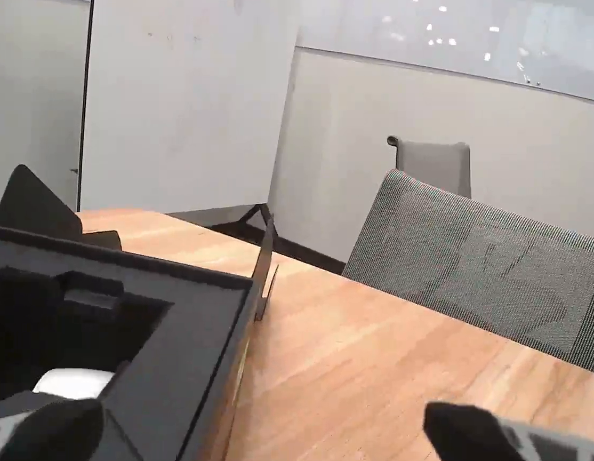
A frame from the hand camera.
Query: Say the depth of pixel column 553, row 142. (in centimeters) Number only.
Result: 226.2
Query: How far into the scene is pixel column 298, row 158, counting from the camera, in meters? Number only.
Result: 3.056
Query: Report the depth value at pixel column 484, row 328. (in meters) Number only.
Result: 0.853
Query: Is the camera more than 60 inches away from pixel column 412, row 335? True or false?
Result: false
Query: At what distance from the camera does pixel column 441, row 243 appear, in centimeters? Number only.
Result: 91.6
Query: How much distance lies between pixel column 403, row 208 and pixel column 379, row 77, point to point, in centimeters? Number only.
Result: 191.6
